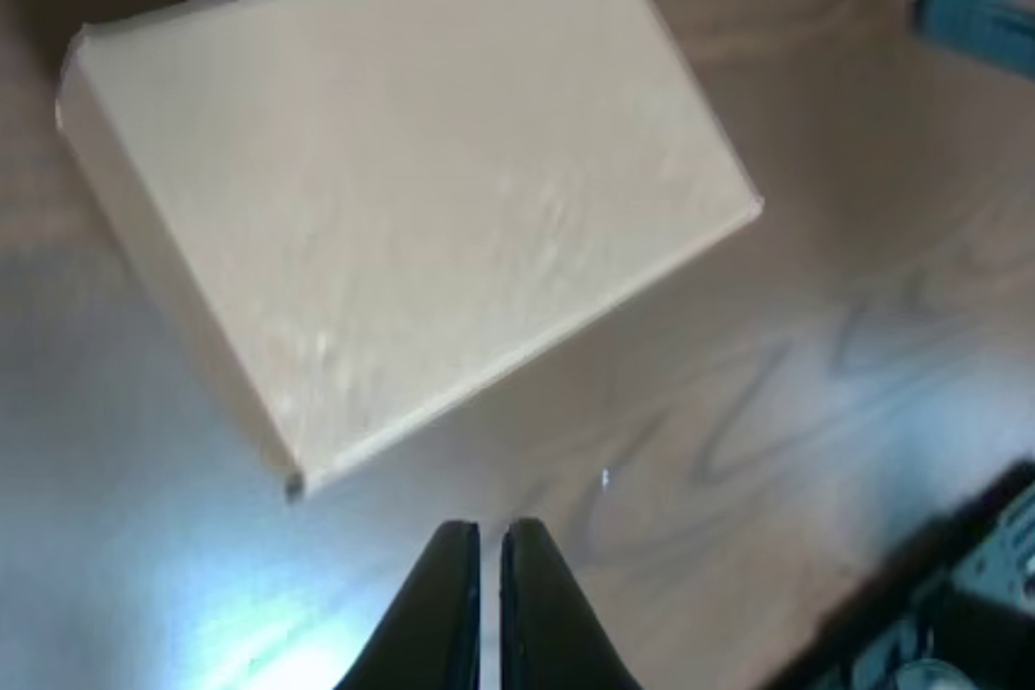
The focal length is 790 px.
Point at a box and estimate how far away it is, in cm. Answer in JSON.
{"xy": [408, 160], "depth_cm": 25.8}
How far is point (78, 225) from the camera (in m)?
0.302
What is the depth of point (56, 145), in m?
0.298
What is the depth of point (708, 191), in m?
0.324
